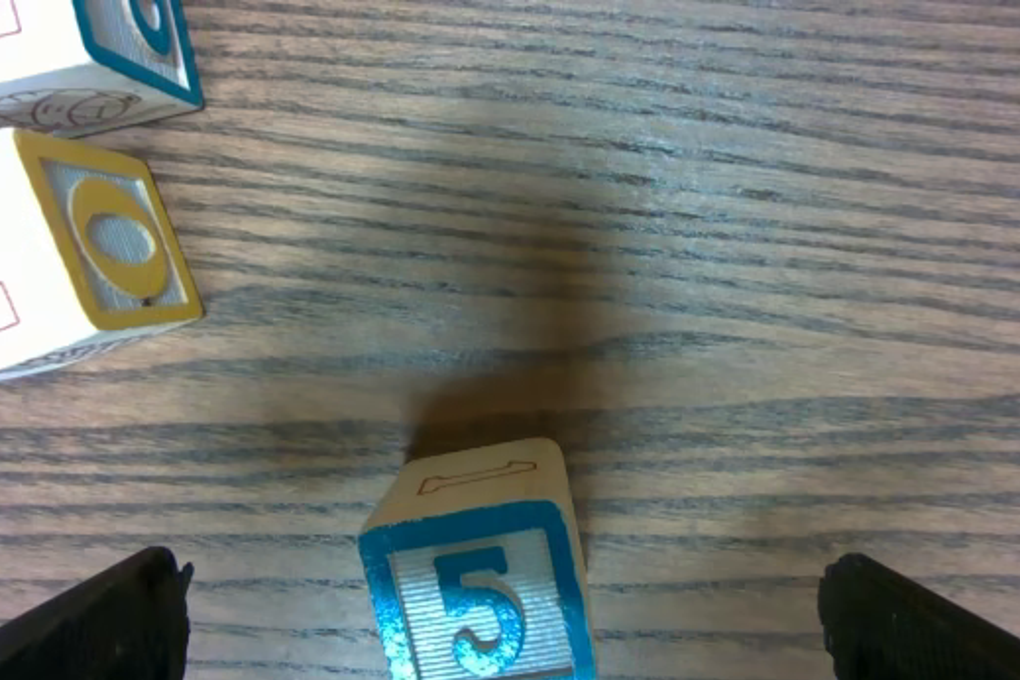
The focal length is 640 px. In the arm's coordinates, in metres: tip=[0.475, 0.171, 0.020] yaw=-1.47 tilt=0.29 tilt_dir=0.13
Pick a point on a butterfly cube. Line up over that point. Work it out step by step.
Butterfly cube: pixel (67, 67)
Going straight down, the gripper lands at: (517, 585)
Gap right in the image ≈ -0.060 m
Gap up in the image ≈ 0.072 m
Image right, in the arm's axes = (cos(yaw), sin(yaw)) = (cos(-1.47), sin(-1.47)) = (0.101, -0.995)
Image up, in the arm's axes = (-sin(yaw), cos(yaw)) = (0.995, 0.101)
Move = gap right * image right + gap up * image up = -0.060 * (0.101, -0.995) + 0.072 * (0.995, 0.101) = (0.066, 0.067) m
Target = tip + move = (0.475, 0.171) + (0.066, 0.067) = (0.541, 0.238) m
Distance to move = sqrt(0.066^2 + 0.067^2) = 0.094 m
Lined up before the move (within 0.02 m)? 0.094 >= 0.02, so no
